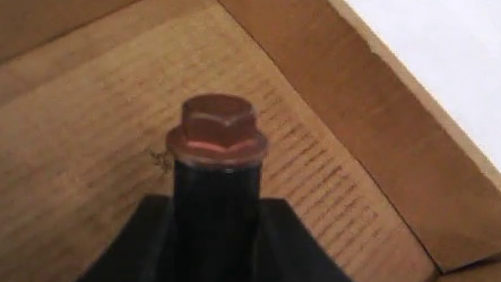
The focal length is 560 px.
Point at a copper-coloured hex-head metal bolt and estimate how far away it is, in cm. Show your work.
Position in the image: (216, 135)
Endpoints: (171, 130), (258, 130)
Apparent span = 258 − 171 = 87 px
Physical span ≈ 1.7 cm
Depth = focal length × physical span / apparent span = 560 × 1.7 / 87 = 10.9 cm
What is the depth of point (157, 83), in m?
0.19
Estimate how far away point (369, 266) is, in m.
0.19
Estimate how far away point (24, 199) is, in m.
0.16
